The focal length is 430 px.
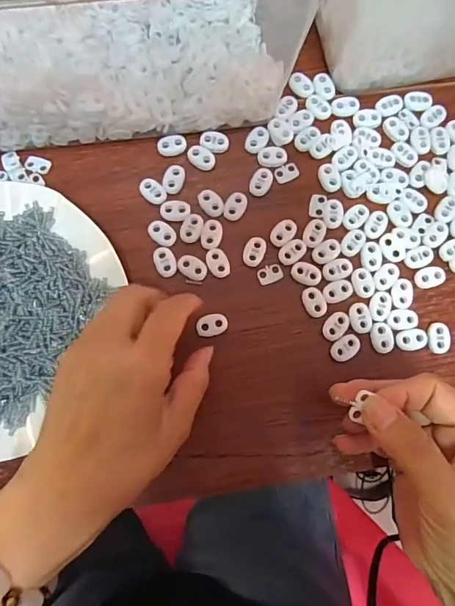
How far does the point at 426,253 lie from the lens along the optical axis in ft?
1.066

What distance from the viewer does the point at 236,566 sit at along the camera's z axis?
38.3 cm

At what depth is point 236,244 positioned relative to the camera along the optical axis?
0.324 meters

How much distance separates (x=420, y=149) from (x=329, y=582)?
1.245 feet

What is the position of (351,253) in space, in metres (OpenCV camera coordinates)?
(0.093, -0.037, 0.324)

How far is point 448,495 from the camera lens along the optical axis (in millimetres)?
206

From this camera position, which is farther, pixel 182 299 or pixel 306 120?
pixel 306 120

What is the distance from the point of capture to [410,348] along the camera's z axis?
12.32 inches

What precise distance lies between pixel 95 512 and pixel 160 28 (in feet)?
1.138

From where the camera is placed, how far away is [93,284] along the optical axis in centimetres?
30.0

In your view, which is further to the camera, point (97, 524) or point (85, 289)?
point (85, 289)

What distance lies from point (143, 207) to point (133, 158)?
0.042 meters

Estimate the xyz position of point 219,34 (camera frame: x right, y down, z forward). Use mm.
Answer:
(-6, -211, 336)

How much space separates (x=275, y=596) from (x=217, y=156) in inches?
14.74

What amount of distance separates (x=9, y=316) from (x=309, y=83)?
11.37 inches

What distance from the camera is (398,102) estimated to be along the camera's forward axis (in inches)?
13.54

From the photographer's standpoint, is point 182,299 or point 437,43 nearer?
point 182,299

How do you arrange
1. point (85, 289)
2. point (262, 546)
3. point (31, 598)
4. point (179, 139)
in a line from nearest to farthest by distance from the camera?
point (31, 598) < point (85, 289) < point (179, 139) < point (262, 546)

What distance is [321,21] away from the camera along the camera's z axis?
1.142 feet

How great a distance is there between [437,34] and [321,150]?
0.430ft

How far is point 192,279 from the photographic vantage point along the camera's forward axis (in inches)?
12.53

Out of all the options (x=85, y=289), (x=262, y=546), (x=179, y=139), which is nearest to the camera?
(x=85, y=289)

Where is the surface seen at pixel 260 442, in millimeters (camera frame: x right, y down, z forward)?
(24, 99, 305)
